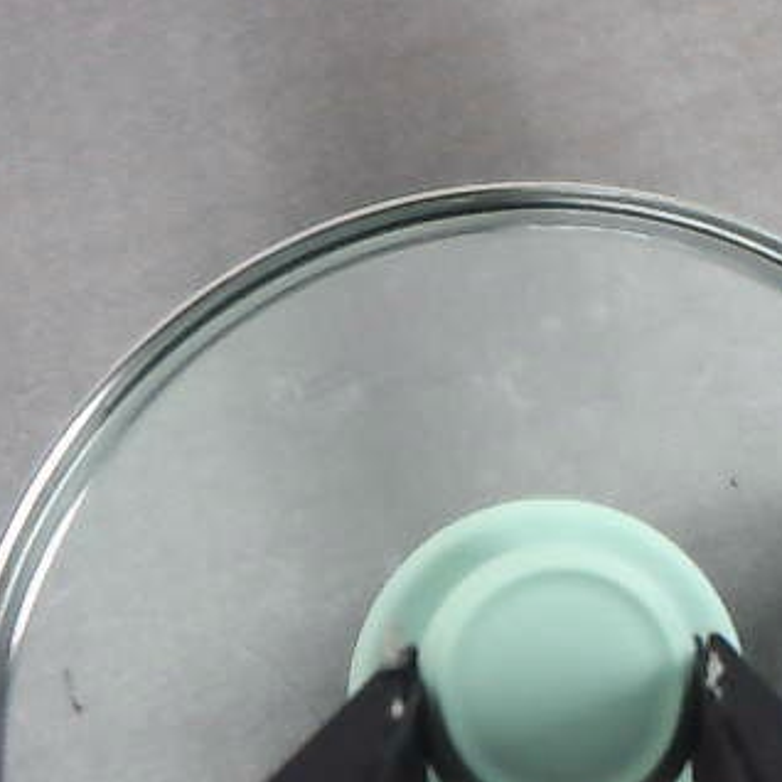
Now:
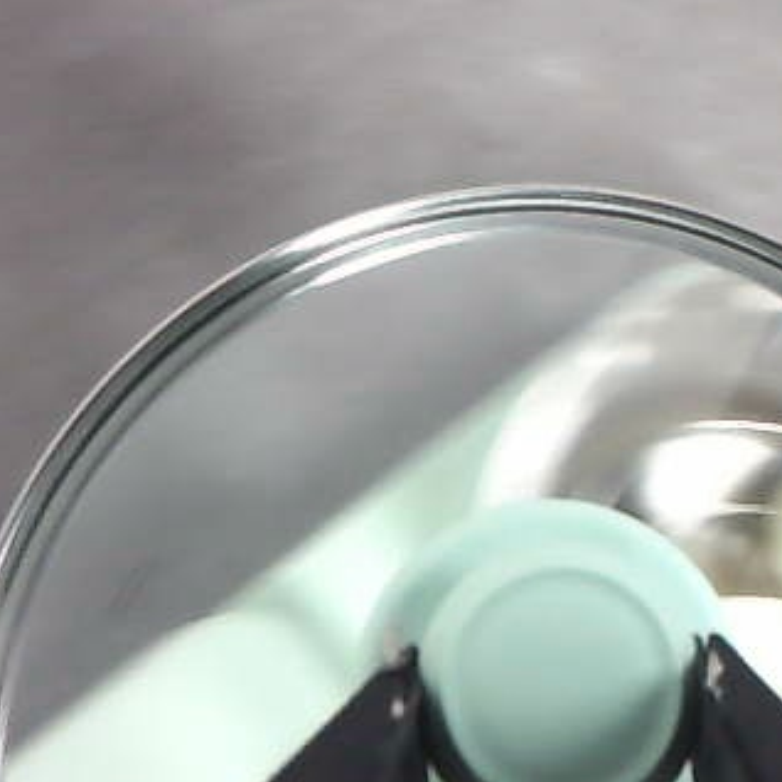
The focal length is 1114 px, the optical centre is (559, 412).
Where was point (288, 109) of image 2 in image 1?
out of view
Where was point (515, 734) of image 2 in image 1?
moved
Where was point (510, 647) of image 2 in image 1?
moved
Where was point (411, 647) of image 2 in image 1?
on the gripper
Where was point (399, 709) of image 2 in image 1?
on the gripper
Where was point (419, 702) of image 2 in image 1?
on the gripper
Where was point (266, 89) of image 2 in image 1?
out of view
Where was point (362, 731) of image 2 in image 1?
on the gripper
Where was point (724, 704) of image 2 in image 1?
on the gripper
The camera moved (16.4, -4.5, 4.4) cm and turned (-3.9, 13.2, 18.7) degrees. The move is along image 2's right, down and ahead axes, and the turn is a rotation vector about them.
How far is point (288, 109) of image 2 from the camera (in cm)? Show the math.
Same point in image 1: out of view, so can't triangulate
Estimated depth ≈ 40.8 cm
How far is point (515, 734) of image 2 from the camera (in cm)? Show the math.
Same point in image 1: it moved, so can't triangulate
Estimated depth ≈ 10.9 cm
